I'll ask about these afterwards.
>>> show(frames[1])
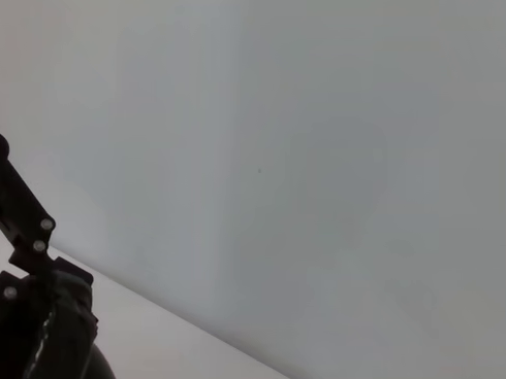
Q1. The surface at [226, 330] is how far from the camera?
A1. 51.3 cm

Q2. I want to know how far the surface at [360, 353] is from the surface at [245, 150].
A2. 16.4 cm

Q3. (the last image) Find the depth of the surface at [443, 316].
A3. 37.2 cm

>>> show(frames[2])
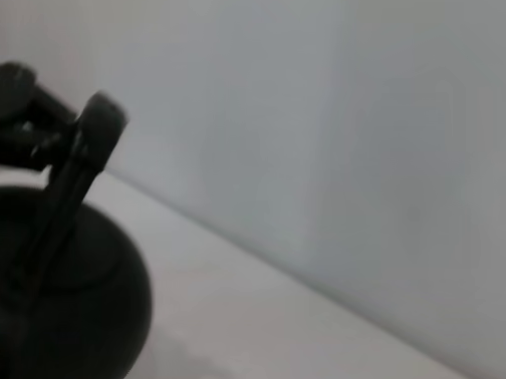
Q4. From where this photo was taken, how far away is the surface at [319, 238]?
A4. 49.0 cm

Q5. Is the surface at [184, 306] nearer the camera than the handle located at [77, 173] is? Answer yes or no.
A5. no

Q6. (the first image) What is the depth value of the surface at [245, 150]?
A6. 45.5 cm

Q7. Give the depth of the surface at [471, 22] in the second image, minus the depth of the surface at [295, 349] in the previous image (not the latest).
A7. -11.0 cm

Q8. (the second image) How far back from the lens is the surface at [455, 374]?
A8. 40.6 cm

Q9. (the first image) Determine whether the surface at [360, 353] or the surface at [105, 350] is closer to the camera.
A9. the surface at [360, 353]

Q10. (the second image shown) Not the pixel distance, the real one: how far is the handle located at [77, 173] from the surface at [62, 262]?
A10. 4.1 cm

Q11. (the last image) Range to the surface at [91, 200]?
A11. 68.1 cm

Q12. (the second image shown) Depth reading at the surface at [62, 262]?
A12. 28.3 cm

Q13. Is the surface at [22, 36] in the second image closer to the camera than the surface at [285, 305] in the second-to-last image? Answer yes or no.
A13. no

